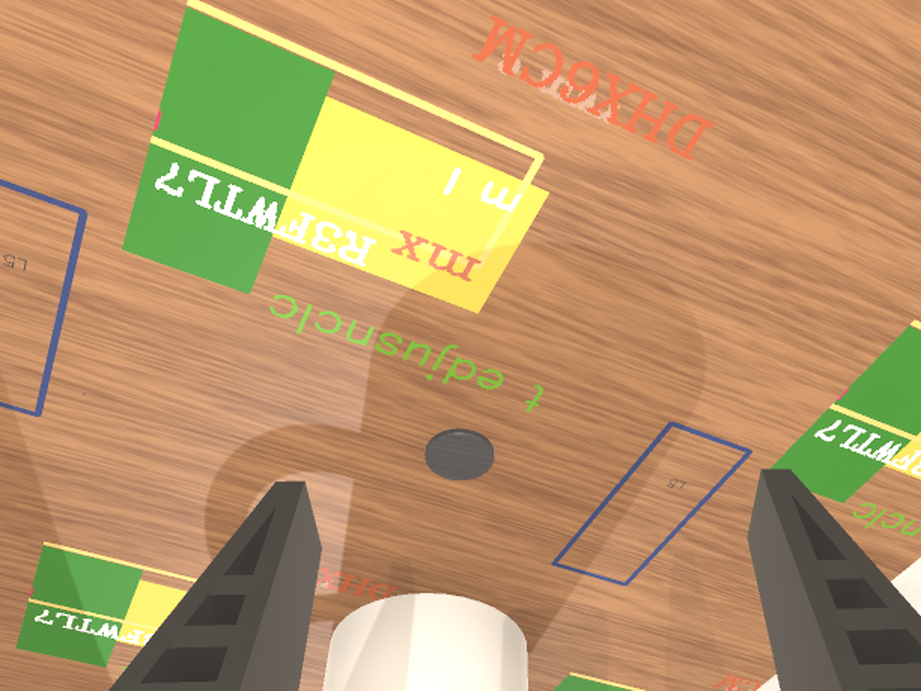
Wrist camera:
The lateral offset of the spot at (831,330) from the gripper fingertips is 76 millimetres to the right.
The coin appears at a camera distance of 243 millimetres.
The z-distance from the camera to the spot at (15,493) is 251 millimetres.
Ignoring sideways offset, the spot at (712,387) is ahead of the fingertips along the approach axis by 73 millimetres.
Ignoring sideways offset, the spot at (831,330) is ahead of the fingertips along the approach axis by 73 millimetres.
